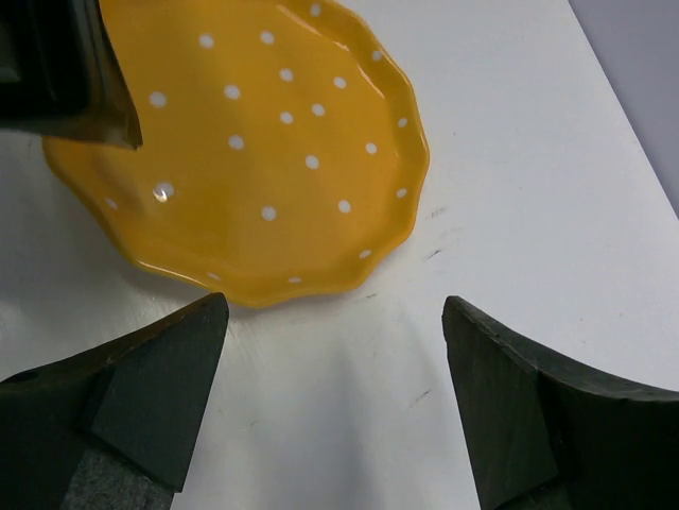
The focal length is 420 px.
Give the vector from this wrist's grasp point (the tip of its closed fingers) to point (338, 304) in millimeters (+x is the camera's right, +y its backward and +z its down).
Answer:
(0, -68, 8)

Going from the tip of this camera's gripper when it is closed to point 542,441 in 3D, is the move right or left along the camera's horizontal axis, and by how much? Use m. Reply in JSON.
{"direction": "right", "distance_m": 0.039}

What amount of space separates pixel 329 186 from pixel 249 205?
0.044 meters

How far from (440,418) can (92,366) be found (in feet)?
0.612

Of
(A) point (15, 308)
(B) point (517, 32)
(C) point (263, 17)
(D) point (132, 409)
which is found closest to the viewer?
(D) point (132, 409)

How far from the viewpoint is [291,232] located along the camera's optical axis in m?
0.205

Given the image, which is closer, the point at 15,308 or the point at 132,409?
the point at 132,409

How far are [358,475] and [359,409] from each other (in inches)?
1.19

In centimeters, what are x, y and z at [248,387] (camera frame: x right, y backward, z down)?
(-4.6, -19.1, 6.2)

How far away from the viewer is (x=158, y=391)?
9.8 centimetres

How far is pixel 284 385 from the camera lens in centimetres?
19.7

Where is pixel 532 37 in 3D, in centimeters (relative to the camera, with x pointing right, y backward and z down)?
(14.8, -33.3, -17.3)

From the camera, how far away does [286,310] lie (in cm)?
20.6

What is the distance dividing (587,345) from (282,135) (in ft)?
0.786

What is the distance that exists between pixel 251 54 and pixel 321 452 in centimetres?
20.2

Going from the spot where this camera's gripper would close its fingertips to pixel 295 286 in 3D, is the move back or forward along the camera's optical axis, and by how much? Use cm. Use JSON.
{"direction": "forward", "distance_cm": 4.5}

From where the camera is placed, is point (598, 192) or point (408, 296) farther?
point (598, 192)

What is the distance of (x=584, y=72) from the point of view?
13.75 inches

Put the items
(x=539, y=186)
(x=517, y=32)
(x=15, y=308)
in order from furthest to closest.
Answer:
1. (x=517, y=32)
2. (x=539, y=186)
3. (x=15, y=308)

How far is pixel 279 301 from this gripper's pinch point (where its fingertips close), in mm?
48

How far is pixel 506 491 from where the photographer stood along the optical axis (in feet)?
0.292

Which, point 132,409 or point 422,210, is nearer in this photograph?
point 132,409

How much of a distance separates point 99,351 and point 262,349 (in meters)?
0.108

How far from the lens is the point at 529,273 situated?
27.4cm

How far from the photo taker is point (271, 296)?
0.188 metres

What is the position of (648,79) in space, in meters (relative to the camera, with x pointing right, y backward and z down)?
(0.263, -0.361, -0.152)

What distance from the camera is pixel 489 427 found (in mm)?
100
